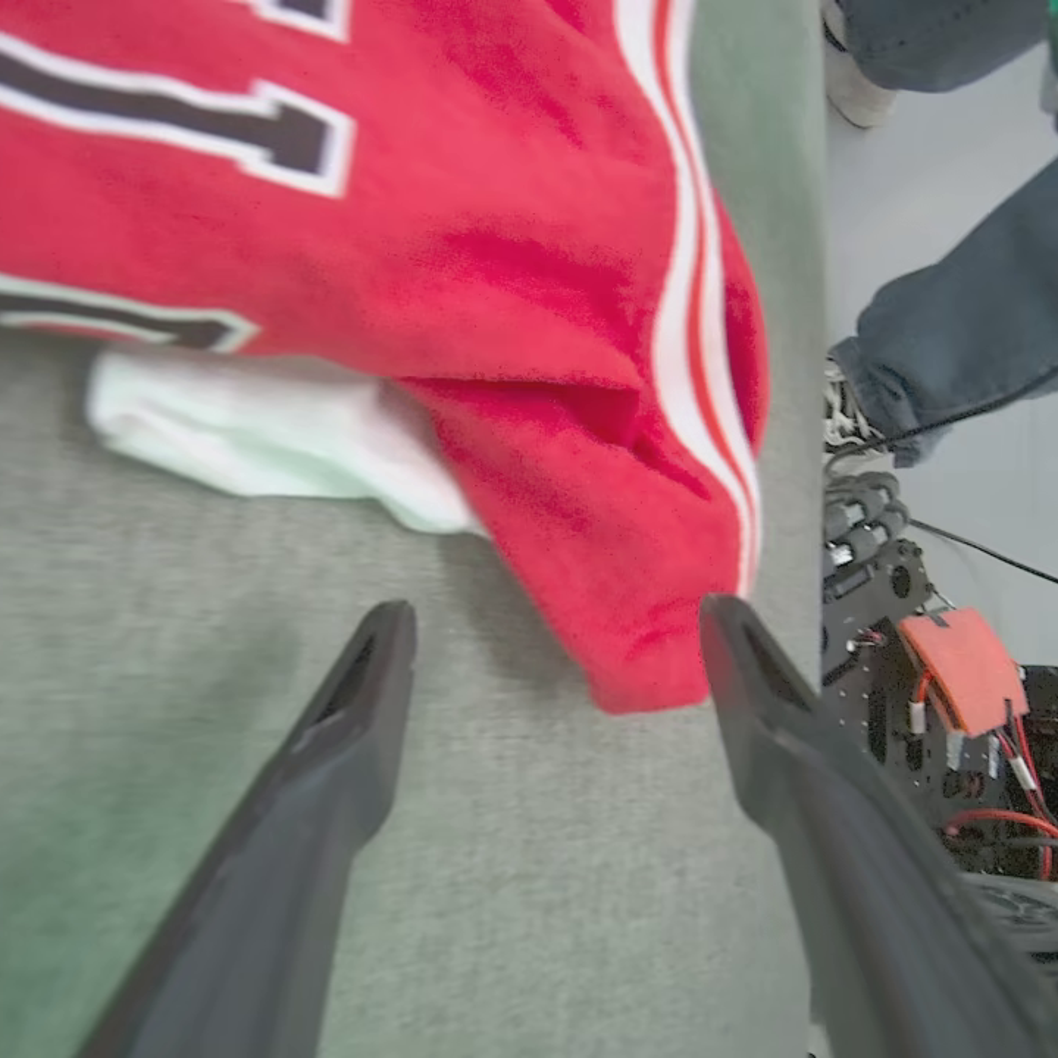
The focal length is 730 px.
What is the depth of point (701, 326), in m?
0.150
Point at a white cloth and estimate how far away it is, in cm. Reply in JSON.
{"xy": [256, 423], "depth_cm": 11.7}
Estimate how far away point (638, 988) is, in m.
0.165
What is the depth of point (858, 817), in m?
0.069
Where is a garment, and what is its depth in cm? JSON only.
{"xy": [381, 185], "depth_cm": 10.8}
